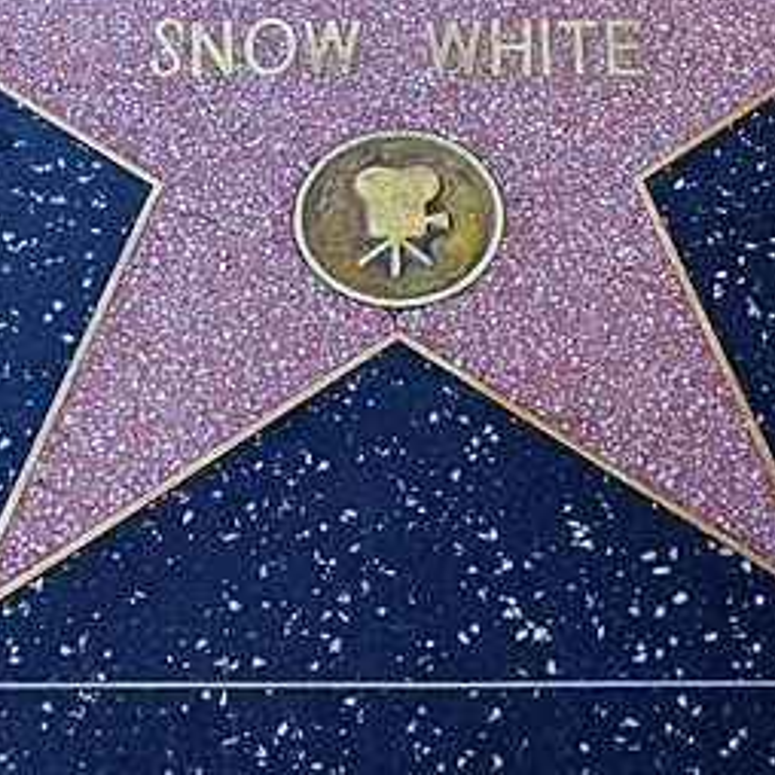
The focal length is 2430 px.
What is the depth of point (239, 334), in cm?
172.7
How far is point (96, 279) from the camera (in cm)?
176.0
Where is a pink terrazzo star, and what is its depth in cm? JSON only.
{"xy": [532, 126], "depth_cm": 180.7}
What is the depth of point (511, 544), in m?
1.665
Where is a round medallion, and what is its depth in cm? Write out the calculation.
Position in the image: (398, 218)
Edge pixels: (294, 218), (504, 218)
Size in the image = 504 - 294 = 210 px
Actual size ≈ 15.4 cm
Distance from the camera = focal length × actual size / size in the image = 2430 × 15.4 / 210 = 178.2 cm
